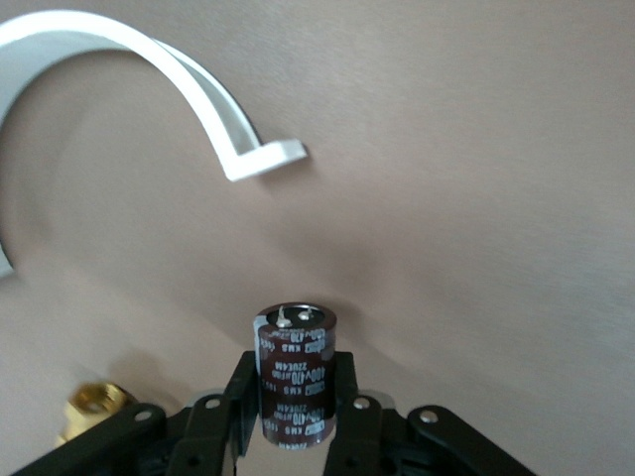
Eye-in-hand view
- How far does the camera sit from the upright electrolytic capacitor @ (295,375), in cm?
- ~13.2 cm
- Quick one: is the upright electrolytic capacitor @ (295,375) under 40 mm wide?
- yep
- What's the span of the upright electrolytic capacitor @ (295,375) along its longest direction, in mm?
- ~52 mm
